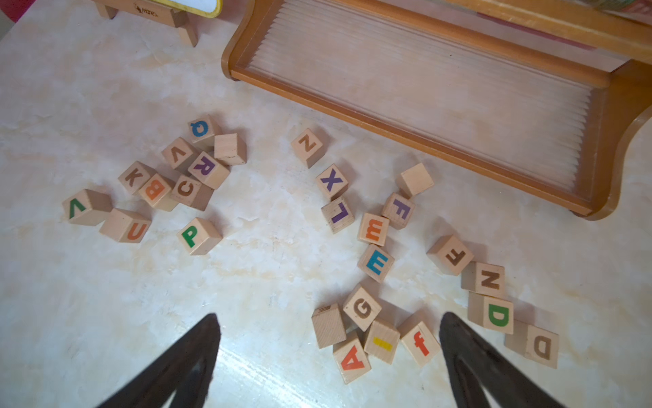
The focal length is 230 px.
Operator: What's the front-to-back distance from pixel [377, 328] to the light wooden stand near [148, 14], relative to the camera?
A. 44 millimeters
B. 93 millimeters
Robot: B. 93 millimeters
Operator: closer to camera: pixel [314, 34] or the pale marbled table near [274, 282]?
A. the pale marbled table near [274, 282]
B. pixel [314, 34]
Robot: A. the pale marbled table near [274, 282]
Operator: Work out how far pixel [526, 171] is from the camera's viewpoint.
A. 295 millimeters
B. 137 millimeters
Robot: A. 295 millimeters
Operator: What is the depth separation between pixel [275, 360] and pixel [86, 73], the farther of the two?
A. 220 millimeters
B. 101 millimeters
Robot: B. 101 millimeters
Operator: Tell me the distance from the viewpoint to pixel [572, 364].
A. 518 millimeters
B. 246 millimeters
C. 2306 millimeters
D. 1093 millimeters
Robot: B. 246 millimeters
